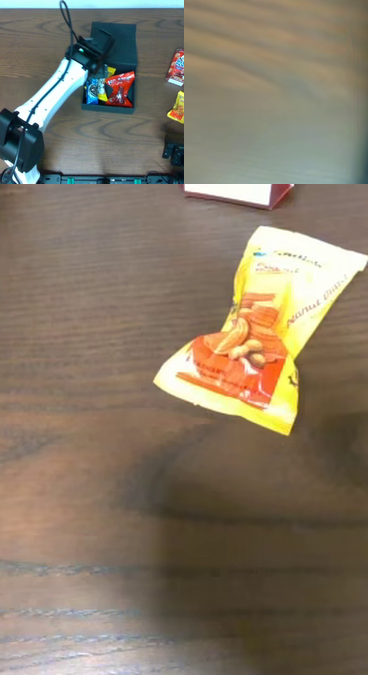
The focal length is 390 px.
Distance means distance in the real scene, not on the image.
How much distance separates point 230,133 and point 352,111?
0.077 metres

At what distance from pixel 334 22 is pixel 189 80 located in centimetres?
9.7

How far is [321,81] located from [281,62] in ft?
0.089

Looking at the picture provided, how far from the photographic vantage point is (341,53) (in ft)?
0.771

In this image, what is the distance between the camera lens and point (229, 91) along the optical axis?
0.829 ft

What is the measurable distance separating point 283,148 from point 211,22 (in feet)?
0.293

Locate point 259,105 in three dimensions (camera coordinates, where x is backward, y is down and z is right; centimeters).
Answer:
(-24.8, 0.9, -0.9)

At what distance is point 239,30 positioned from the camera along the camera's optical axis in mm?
251

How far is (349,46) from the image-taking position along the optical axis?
234 millimetres

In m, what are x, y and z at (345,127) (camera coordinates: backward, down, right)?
(-0.234, 0.022, 0.042)

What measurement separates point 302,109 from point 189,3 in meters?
0.096

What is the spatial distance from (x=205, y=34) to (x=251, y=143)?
73 millimetres

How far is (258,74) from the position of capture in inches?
9.76

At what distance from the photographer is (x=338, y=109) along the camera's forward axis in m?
0.235

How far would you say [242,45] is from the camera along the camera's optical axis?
251mm

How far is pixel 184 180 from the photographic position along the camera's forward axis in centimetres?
26.0

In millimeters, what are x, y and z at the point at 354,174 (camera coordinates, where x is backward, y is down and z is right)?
(-233, 50, 47)

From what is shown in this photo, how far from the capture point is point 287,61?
0.799 feet
